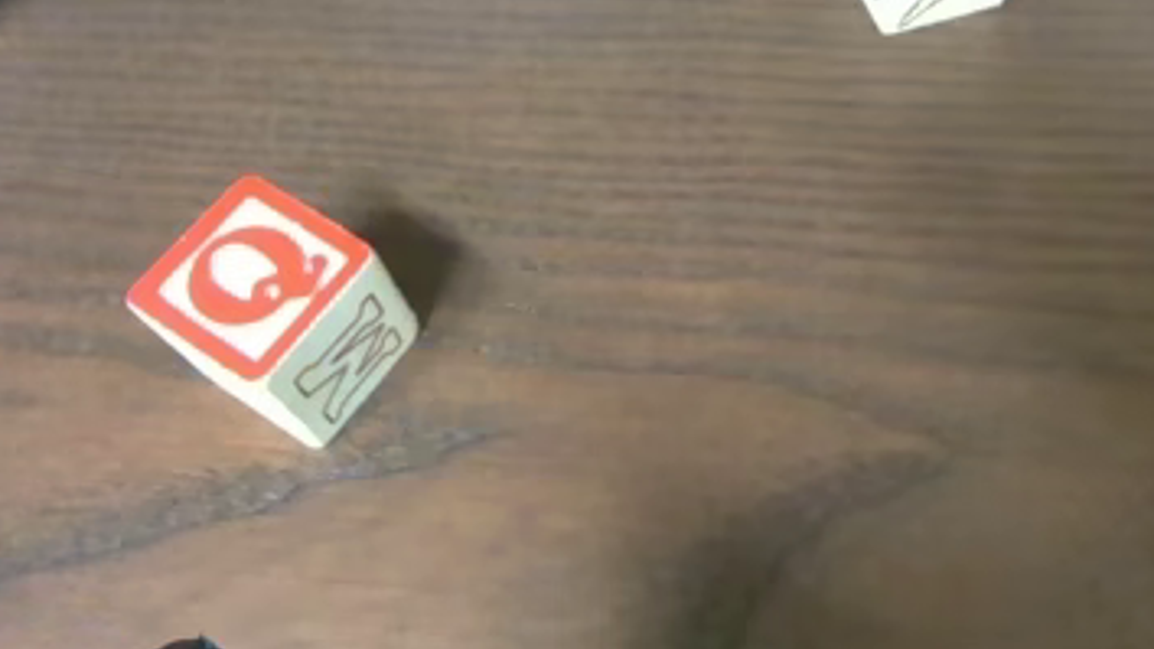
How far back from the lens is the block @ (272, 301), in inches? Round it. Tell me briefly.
The camera is 7 inches from the block @ (272, 301).
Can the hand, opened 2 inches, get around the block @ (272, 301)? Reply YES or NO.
YES.
